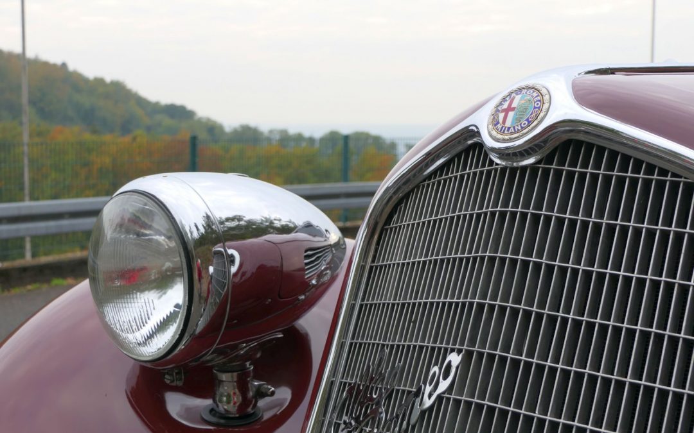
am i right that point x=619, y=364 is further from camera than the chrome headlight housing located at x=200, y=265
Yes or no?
No
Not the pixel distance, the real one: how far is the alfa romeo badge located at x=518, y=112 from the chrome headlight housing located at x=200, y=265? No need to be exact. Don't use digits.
Three hundred sixty millimetres
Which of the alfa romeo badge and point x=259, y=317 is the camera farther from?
Point x=259, y=317
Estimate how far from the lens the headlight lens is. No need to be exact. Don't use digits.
One thousand one hundred seventy-one millimetres
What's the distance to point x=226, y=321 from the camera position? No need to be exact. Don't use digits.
One thousand one hundred ninety-four millimetres
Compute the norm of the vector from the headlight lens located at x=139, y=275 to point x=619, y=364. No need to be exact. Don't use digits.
Five hundred ten millimetres
